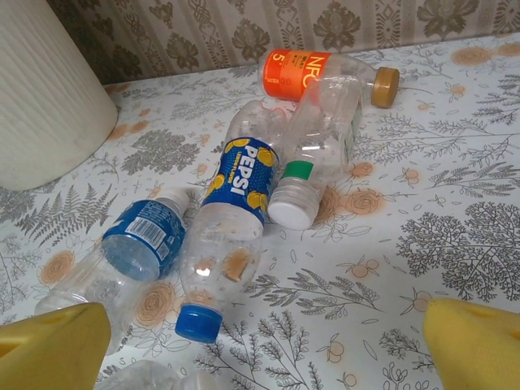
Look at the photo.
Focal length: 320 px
In a depth map from this camera where larger values mean farther, would the blue-labelled bottle at (221,251) have a smaller value than the orange-labelled bottle at (286,71)?
yes

To help someone find the orange-labelled bottle at (286,71), should I tell them to look right of the white cap at (177,195) in the image?
yes

Printing this photo line by line beginning at the top, would the orange-labelled bottle at (286,71) start printing later than the blue-labelled bottle at (221,251)?
no

When rendering a z-buffer whose values increase with distance from the camera, which has the smaller value, the blue-labelled bottle at (221,251) or the orange-labelled bottle at (286,71)?
the blue-labelled bottle

In this photo, which edge of the orange-labelled bottle at (286,71) faces toward the white cap at (177,195): right or left?
left

